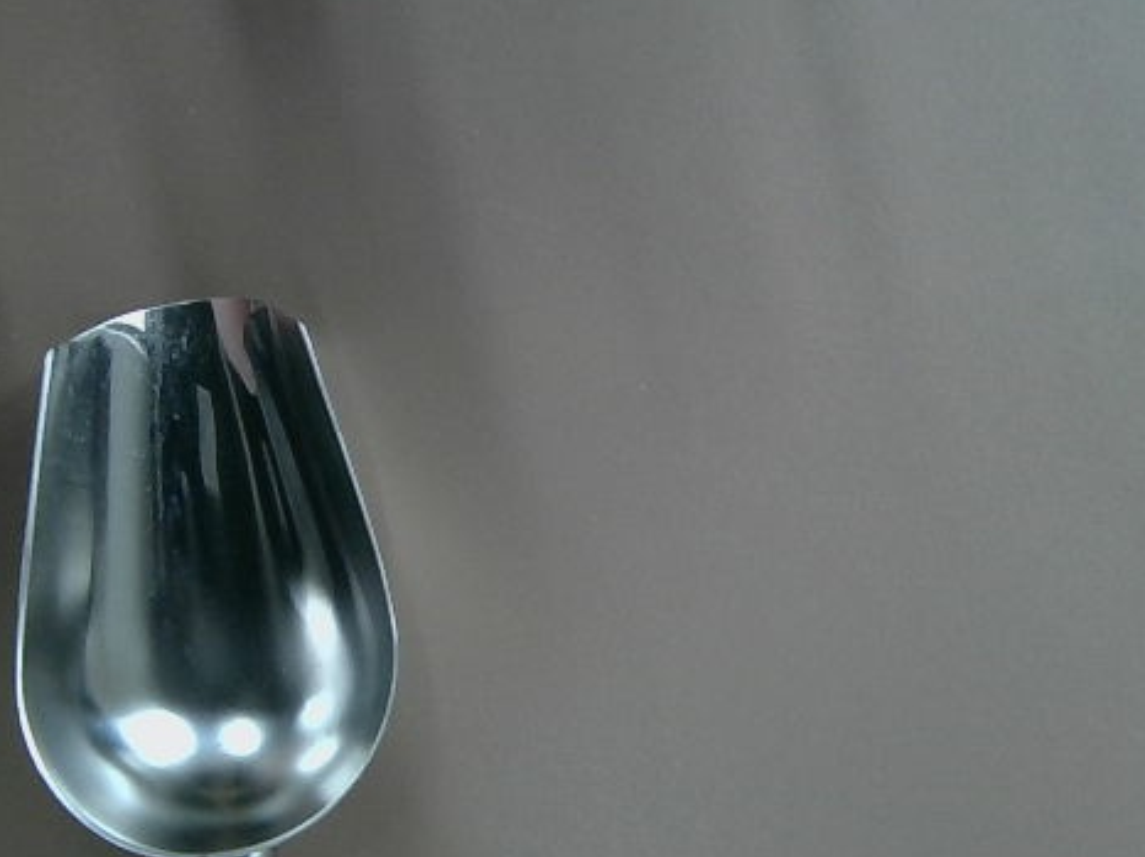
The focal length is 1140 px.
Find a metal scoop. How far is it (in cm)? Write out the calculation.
Position in the image: (207, 627)
Opposite edges: (20, 690), (391, 690)
Apparent span = 391 − 20 = 371 px
Actual span ≈ 9.6 cm
Depth = focal length × actual span / apparent span = 1140 × 9.6 / 371 = 29.5 cm
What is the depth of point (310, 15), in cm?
32.0
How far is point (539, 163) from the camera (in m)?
0.32
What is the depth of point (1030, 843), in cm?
34.1
